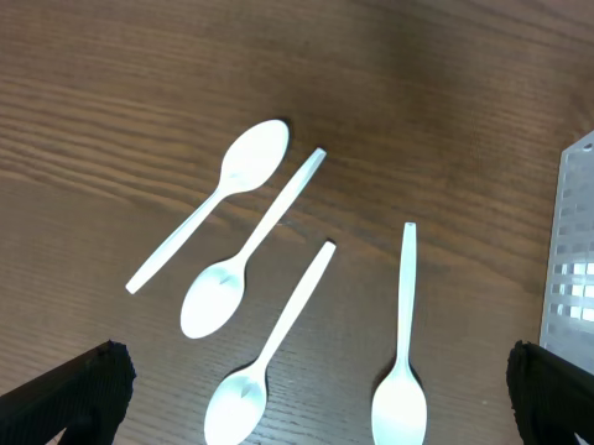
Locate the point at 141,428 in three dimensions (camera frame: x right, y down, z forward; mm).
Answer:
(-111, 148, 291)

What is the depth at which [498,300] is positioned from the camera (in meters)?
0.283

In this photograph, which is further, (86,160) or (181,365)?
(86,160)

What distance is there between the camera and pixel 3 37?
33.6 centimetres

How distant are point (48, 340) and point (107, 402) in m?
0.262

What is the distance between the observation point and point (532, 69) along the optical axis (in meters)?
0.301

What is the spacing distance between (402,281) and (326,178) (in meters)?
0.095

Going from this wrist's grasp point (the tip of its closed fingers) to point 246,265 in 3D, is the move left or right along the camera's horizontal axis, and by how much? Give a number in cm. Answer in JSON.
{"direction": "left", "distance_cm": 4.0}

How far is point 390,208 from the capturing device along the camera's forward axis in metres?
0.296

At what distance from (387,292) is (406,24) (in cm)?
21.0

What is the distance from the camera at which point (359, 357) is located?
0.286 metres

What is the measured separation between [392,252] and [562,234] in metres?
0.118

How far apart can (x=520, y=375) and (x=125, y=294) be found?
280 mm

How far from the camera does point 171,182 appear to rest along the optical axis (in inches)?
12.24

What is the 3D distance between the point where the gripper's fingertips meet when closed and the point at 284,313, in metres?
0.201

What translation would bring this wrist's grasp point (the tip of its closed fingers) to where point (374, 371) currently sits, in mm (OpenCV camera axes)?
(52, 72, 189)

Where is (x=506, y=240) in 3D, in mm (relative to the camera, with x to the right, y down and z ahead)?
(154, 13, 288)

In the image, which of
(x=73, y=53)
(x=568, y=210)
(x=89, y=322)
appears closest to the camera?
(x=568, y=210)

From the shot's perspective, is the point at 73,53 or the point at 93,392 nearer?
the point at 93,392

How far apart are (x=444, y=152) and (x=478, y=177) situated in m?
0.031

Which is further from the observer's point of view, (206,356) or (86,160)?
(86,160)

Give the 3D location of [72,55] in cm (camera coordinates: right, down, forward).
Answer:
(-18.1, -13.5, 33.0)

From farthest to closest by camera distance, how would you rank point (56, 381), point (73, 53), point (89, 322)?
point (73, 53) → point (89, 322) → point (56, 381)

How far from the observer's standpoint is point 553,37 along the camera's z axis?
0.993 feet

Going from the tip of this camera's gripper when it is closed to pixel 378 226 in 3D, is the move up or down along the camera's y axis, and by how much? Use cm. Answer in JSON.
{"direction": "up", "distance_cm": 3.1}

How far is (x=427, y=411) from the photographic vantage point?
0.277 meters

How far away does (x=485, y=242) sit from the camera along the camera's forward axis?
289 mm
